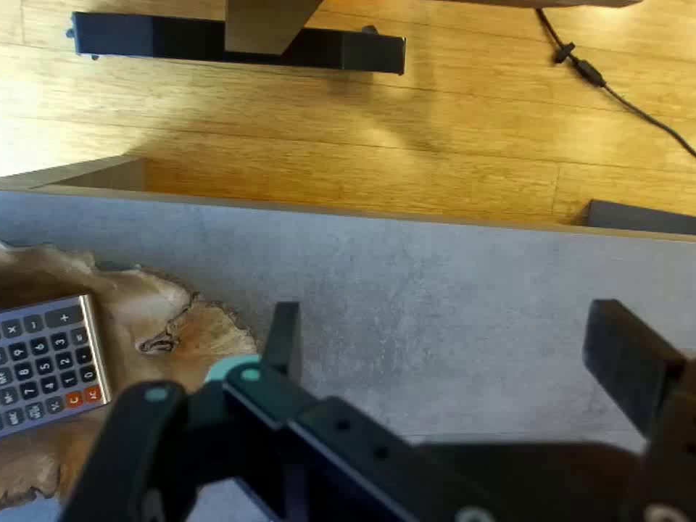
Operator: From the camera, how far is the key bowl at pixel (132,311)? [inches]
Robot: 16.5
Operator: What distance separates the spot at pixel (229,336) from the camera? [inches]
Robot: 16.7
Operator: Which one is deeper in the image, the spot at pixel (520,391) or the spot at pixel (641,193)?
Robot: spot at pixel (641,193)
